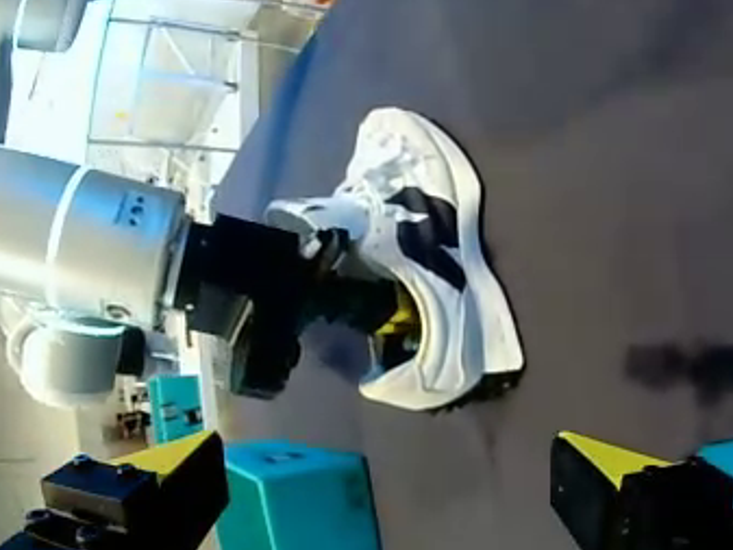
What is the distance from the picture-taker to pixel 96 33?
68.16 inches

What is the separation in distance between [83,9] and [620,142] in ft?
2.208

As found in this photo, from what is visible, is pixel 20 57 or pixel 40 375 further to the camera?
pixel 20 57

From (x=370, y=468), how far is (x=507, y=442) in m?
0.233

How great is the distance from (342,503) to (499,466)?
0.774 feet

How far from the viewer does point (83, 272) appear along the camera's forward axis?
239mm

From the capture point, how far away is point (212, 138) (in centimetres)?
366.8

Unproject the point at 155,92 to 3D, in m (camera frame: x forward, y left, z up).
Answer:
(3.395, 1.807, 1.533)

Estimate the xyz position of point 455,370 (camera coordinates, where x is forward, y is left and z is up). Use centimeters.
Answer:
(32.5, -6.4, -7.0)

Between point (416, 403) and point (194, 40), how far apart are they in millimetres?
3671

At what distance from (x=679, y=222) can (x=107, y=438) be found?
7439mm

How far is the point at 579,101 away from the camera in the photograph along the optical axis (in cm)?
29.7

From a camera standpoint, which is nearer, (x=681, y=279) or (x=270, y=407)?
(x=681, y=279)

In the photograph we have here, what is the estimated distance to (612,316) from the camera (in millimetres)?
281

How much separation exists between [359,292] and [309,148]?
0.405 metres

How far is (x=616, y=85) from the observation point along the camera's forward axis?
0.886ft

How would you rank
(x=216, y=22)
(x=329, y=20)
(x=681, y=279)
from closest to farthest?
(x=681, y=279) → (x=329, y=20) → (x=216, y=22)

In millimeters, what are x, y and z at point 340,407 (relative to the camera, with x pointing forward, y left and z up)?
(598, 36, -177)

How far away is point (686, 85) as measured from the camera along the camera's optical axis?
8.85 inches

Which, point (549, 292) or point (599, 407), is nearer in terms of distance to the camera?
point (599, 407)

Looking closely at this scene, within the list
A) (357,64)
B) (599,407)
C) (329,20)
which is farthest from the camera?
(329,20)

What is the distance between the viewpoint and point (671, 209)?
243 millimetres

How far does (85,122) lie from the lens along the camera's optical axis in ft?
5.822
